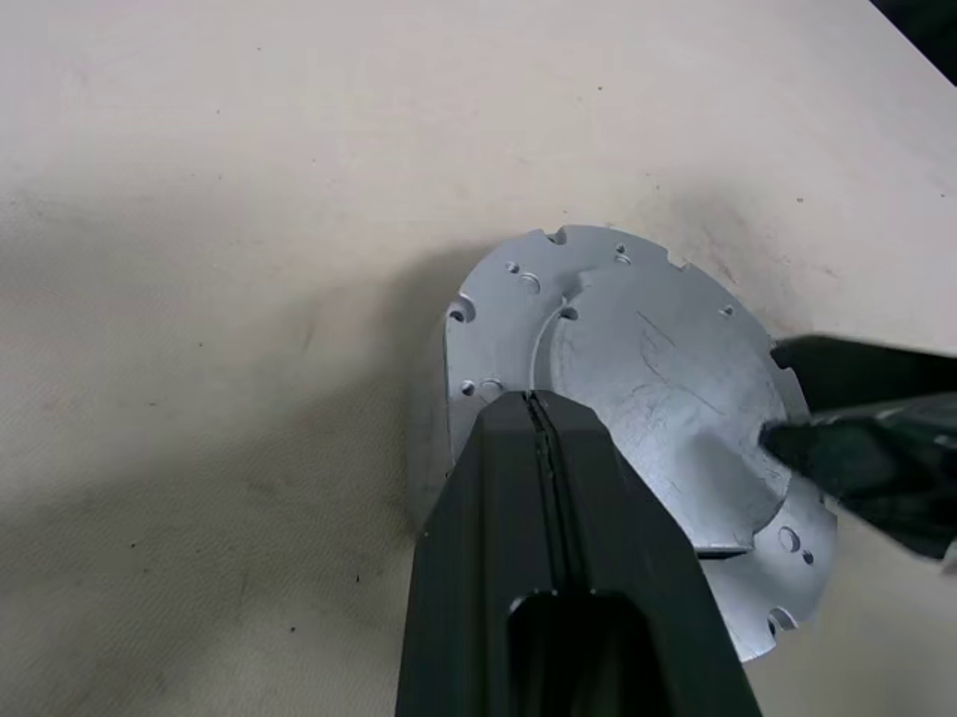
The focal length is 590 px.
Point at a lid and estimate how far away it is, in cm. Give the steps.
Position in the image: (645, 404)
Opposite edges: (458, 292), (836, 541)
Size in the image = √((836 - 458)² + (541 - 292)²) = 453 px
Real size ≈ 9.5 cm
Depth = focal length × real size / size in the image = 590 × 9.5 / 453 = 12.4 cm
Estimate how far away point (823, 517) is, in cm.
12.4
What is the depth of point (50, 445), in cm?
10.6
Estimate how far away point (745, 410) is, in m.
0.127
